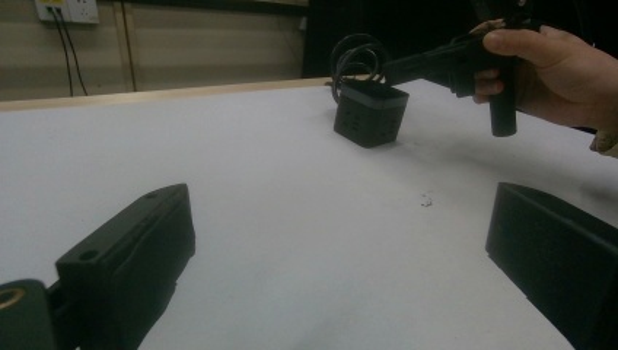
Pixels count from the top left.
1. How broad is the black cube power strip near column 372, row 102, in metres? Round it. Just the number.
0.07
